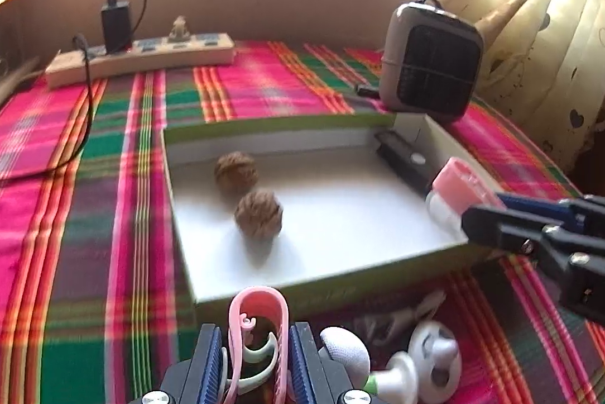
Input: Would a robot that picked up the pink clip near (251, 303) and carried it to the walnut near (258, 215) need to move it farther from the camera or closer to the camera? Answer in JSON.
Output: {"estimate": "farther"}
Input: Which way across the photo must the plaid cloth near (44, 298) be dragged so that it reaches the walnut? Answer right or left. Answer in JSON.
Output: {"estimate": "right"}
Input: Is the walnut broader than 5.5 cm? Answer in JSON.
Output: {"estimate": false}
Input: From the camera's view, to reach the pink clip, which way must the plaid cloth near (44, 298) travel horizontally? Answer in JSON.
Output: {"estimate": "right"}
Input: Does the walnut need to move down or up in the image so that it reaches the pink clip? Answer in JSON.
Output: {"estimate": "down"}
